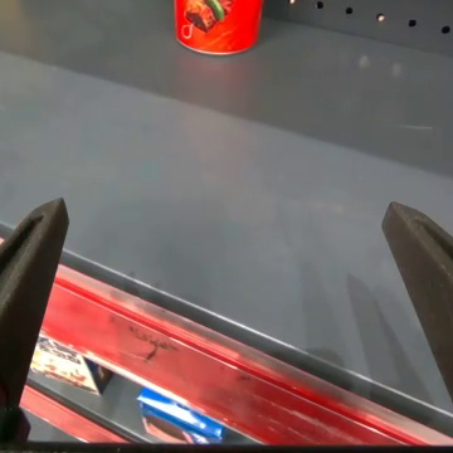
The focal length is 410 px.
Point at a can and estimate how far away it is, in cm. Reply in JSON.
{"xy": [217, 23], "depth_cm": 35.0}
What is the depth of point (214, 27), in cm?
35.0
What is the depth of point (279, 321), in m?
0.19
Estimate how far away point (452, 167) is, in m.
0.26
